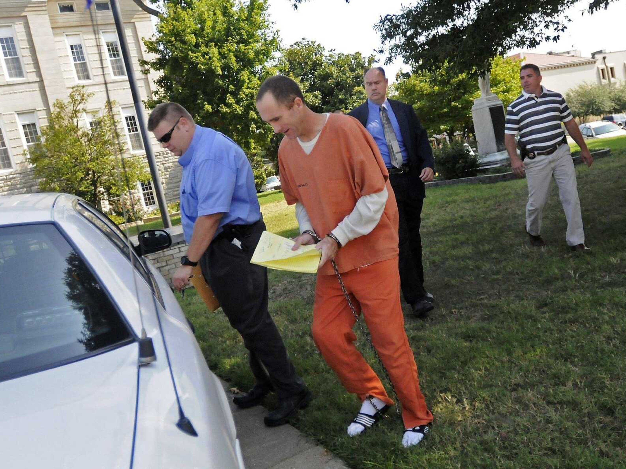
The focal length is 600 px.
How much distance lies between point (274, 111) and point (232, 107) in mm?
22841

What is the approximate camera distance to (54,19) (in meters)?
34.2

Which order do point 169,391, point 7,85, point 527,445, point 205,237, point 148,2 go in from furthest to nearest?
point 7,85 > point 148,2 > point 205,237 > point 527,445 > point 169,391

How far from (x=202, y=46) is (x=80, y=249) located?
77.8 feet

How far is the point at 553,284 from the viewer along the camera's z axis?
535 cm

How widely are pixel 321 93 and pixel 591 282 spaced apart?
4149 cm

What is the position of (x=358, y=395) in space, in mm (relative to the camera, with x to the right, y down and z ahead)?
(265, 931, 3471)

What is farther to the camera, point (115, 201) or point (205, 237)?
point (115, 201)

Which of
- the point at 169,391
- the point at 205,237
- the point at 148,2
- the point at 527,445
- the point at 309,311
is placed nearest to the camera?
the point at 169,391

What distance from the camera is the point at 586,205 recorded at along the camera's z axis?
8.80m

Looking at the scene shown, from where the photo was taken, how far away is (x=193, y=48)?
24543 millimetres

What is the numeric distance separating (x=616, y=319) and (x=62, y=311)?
3625 millimetres

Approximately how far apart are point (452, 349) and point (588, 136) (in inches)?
1433

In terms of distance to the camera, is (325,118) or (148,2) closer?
(325,118)

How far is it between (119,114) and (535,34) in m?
30.6

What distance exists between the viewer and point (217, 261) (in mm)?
3697

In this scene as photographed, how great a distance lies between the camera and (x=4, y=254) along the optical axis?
2.40 metres

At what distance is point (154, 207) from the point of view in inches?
1387

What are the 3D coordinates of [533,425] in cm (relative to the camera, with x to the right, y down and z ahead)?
(115, 99, 311)

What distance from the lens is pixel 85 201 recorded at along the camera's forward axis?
4.03 meters

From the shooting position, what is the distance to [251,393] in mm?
4316

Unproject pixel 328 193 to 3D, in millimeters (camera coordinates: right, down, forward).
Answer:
(84, -220, 3195)

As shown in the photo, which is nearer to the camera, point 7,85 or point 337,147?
point 337,147
